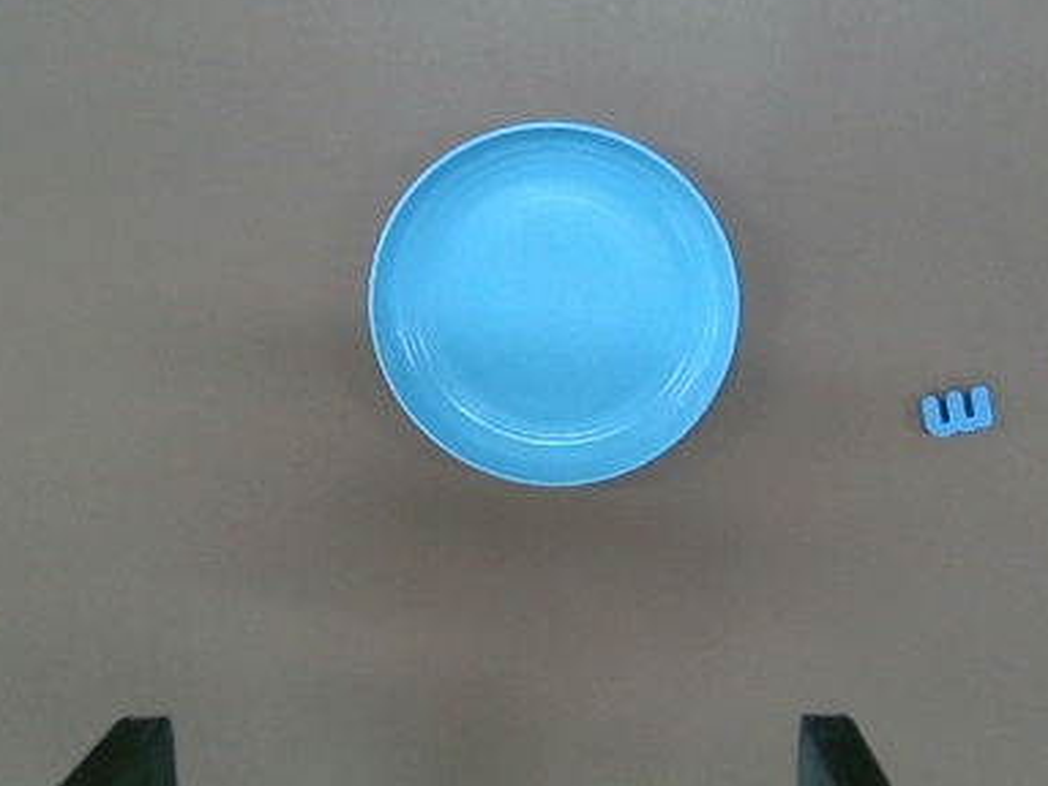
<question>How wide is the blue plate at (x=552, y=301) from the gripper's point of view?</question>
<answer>Roughly 19.7 cm.</answer>
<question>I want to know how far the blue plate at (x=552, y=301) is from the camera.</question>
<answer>It's about 58.5 cm away.</answer>
